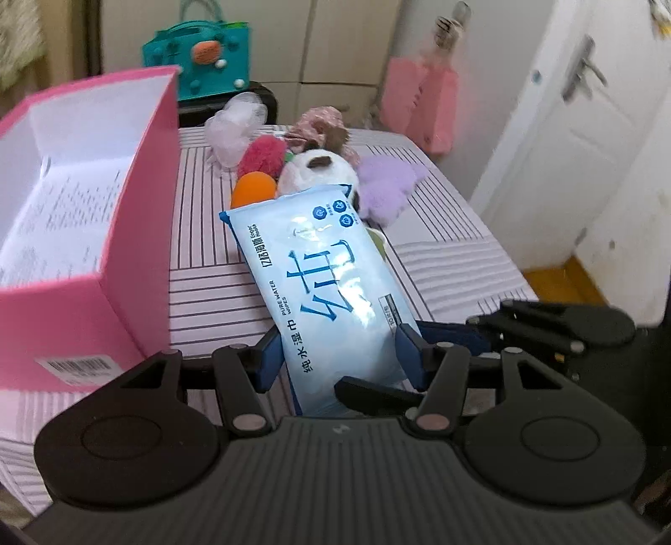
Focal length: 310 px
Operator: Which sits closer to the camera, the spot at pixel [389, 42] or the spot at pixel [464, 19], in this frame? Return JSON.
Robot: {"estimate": "spot at pixel [464, 19]"}
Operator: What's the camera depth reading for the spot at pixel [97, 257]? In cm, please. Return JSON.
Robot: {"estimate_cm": 20.2}
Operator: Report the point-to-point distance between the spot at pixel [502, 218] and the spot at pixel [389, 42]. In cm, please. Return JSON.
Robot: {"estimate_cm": 80.8}
